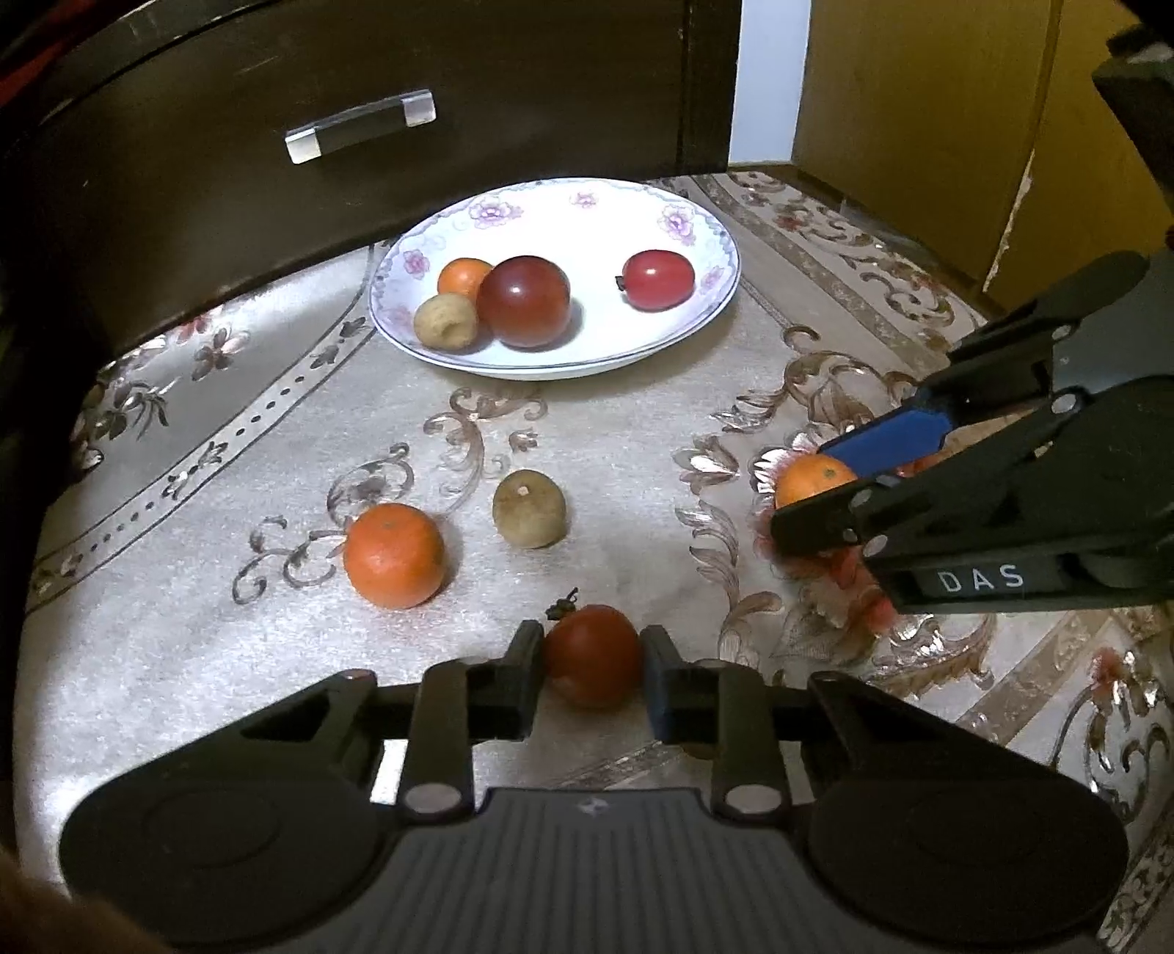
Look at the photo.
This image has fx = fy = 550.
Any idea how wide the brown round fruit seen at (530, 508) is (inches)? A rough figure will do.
1
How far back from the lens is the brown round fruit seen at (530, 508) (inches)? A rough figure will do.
7
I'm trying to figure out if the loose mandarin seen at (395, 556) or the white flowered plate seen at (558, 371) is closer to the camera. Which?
loose mandarin
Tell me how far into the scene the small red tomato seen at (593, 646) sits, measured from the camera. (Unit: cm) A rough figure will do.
14
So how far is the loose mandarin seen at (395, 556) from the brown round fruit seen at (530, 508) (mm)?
46
